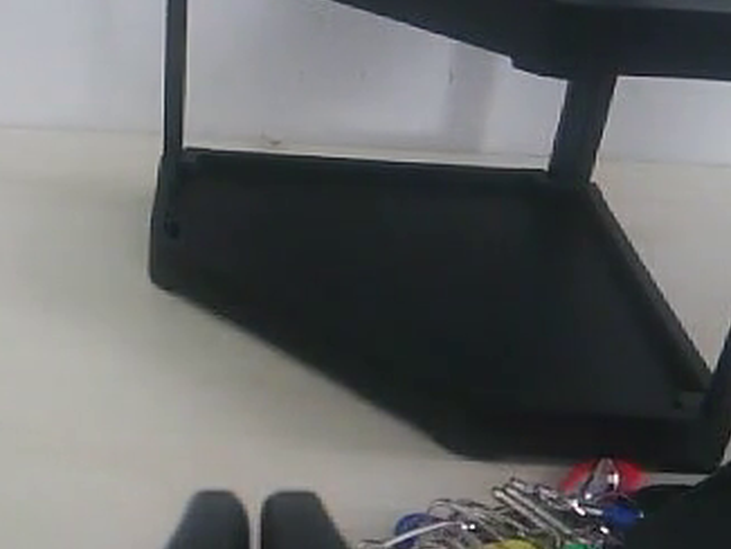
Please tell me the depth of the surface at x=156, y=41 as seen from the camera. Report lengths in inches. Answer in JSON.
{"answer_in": 25.8}
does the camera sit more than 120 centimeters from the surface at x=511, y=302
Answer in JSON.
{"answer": false}
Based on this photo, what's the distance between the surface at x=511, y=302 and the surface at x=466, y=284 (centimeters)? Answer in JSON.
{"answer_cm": 2.4}
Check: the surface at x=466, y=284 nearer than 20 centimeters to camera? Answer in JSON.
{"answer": false}
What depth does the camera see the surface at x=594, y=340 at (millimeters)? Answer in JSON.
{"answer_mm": 501}
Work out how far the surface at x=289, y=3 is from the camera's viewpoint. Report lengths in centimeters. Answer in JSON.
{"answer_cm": 65.2}
